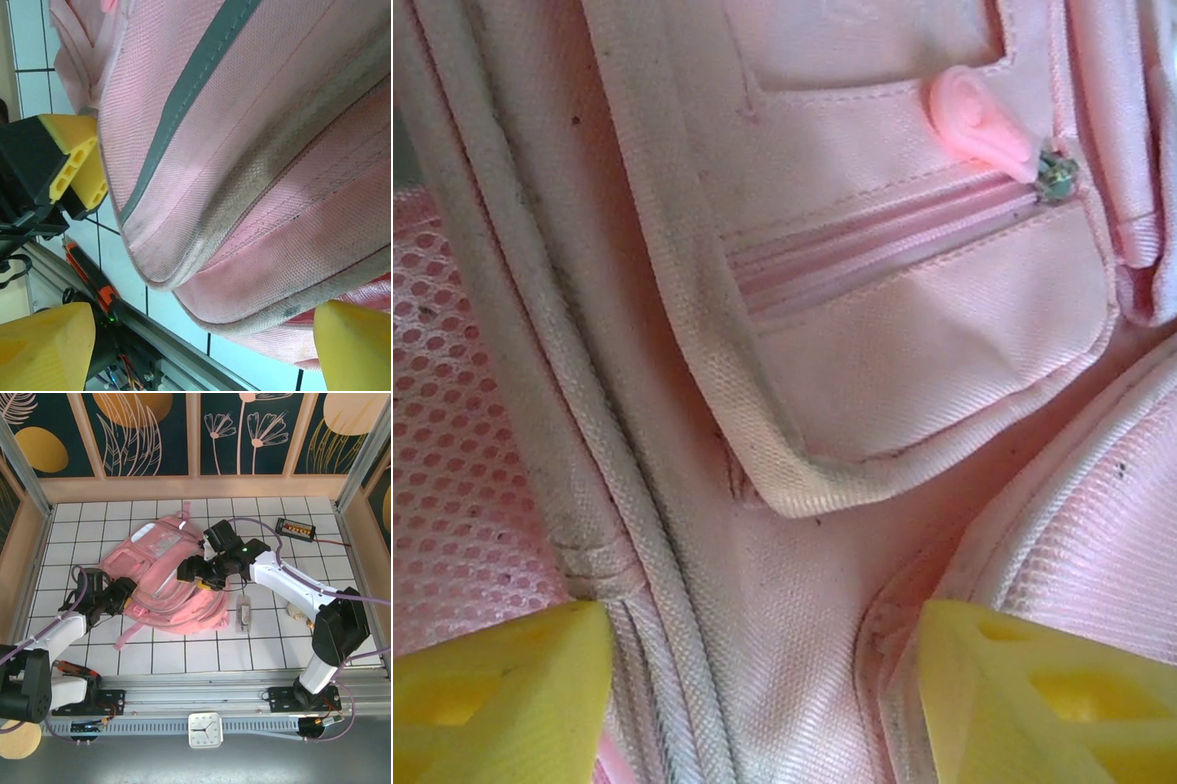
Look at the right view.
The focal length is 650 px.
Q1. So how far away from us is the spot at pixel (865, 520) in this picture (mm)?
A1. The spot at pixel (865, 520) sits about 117 mm away.

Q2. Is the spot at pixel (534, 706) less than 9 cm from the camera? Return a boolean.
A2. true

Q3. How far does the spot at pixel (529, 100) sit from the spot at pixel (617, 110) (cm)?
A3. Roughly 1.1 cm.

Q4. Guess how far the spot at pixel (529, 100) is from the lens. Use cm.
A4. Close to 8.0 cm.

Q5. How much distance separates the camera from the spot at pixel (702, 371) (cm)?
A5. I'd estimate 8.8 cm.

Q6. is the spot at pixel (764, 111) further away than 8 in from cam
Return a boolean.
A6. false

